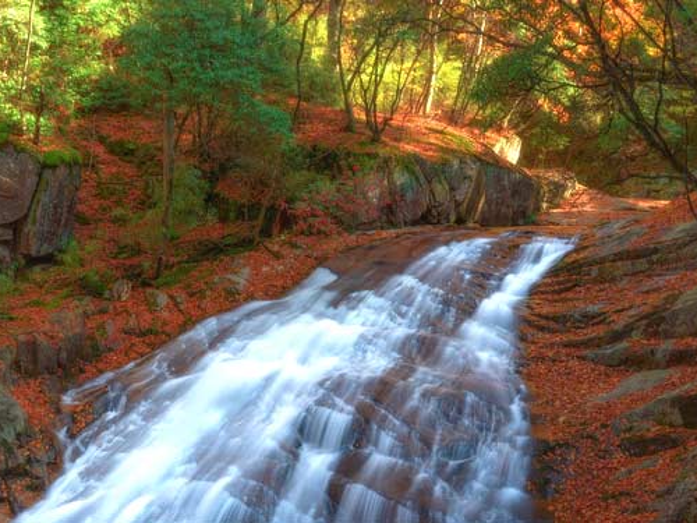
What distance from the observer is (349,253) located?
15352mm

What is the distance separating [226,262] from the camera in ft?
47.8

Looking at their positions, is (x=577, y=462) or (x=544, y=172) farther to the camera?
(x=544, y=172)

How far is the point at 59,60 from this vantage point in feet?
46.3

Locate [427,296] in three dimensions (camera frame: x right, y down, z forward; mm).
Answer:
(1718, 759, 12986)

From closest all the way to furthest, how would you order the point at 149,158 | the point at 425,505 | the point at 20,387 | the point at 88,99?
the point at 425,505
the point at 20,387
the point at 88,99
the point at 149,158

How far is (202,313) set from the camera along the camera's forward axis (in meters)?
12.8

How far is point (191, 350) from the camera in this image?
1145 centimetres

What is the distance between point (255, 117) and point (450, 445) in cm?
833

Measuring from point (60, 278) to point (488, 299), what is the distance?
9.77 m

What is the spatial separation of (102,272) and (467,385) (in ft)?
29.2

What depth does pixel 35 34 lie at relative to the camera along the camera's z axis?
1335 cm

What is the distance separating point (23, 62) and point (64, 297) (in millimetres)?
5552

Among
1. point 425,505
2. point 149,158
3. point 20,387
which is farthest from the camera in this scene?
point 149,158

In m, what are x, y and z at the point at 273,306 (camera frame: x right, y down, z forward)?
(-1.63, 0.97, 13.01)

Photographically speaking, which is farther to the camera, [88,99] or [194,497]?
[88,99]

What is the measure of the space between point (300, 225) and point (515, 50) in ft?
29.1

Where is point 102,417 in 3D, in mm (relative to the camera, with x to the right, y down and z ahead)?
(-4102, 2603, 9953)

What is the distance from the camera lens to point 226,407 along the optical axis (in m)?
9.89

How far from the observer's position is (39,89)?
45.9ft

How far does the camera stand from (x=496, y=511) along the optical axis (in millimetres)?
7677

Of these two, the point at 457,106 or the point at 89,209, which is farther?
the point at 457,106

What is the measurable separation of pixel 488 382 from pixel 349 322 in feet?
10.9
